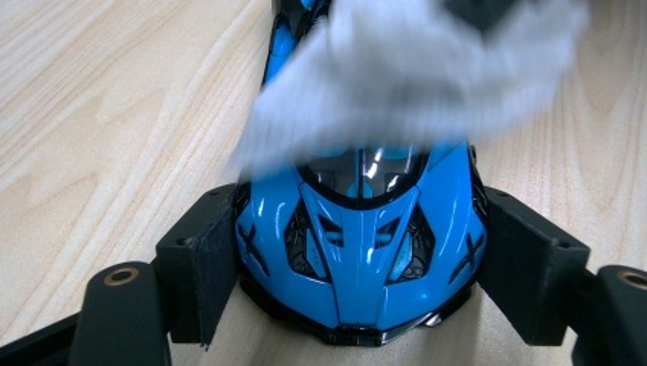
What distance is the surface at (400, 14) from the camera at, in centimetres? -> About 7.0 centimetres.
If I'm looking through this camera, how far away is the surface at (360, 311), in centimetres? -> About 6.8 centimetres.
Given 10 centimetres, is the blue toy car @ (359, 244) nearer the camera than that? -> Yes.
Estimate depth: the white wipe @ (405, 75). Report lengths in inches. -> About 3.0 inches.
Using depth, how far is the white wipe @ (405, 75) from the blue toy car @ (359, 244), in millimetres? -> About 40 millimetres.
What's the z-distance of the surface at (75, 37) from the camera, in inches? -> About 5.8 inches.
